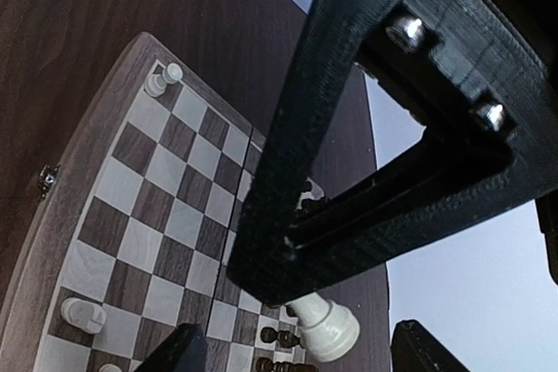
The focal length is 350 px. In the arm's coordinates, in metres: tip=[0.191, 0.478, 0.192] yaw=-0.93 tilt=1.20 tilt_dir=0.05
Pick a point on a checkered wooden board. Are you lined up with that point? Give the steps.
Checkered wooden board: at (149, 249)
Going straight down, the gripper lands at: (298, 342)
Gap right in the picture ~ 0.039 m (measured in the arm's xy plane; from this camera angle, the point appears left of the landing spot)
Gap up in the picture ~ 0.051 m
Picture right, in the arm's axes = (cos(yaw), sin(yaw)) = (cos(-0.93), sin(-0.93)) = (0.598, -0.802)
Picture up, in the arm's axes = (-sin(yaw), cos(yaw)) = (0.802, 0.598)
Move = gap right * picture right + gap up * picture up = 0.039 * (0.598, -0.802) + 0.051 * (0.802, 0.598) = (0.064, -0.001) m
New position = tip + move = (0.191, 0.478) + (0.064, -0.001) = (0.255, 0.477) m
Length of the move = sqrt(0.064**2 + (-0.001)**2) = 0.064 m
Lined up (within 0.02 m)? 0.064 >= 0.02, so no
